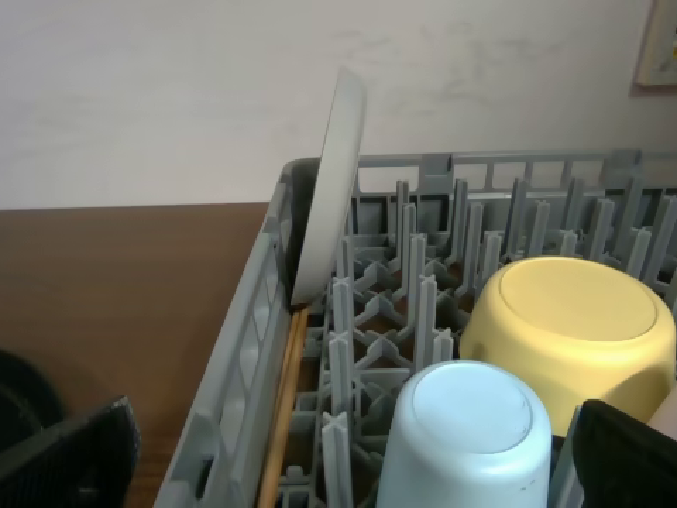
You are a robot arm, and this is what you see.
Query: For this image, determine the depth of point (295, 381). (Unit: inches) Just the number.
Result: 12.0
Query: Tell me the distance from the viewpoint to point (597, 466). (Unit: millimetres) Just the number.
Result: 85
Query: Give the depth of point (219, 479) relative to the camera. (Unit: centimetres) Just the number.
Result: 19.2
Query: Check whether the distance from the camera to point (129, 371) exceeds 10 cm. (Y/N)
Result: Y
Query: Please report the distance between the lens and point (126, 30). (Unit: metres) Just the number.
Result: 0.531
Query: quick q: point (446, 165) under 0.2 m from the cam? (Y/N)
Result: N
